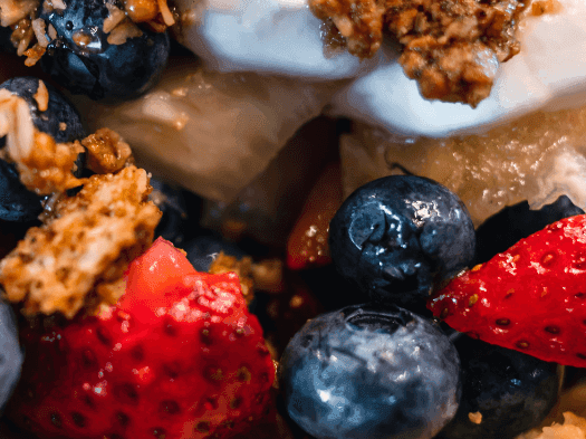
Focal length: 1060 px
Relative to the camera, the strawberry half seen at [151, 365] sits at a depth of 0.093 m.
Measured from the camera, the blueberry seen at [370, 379] is 0.090 m away.
Looking through the camera, the sliced fruit seen at [204, 112] is about 0.106 m away.
The distance from the camera to the point at [207, 407] is 0.094 m.
The Euclidean distance from the sliced fruit seen at [204, 112] to the point at [54, 219] measures 0.020 m.
The estimated depth of the point at [178, 223] from the camera is 0.108 m.
In camera coordinates, the point at [149, 269] has a depth of 0.097 m.
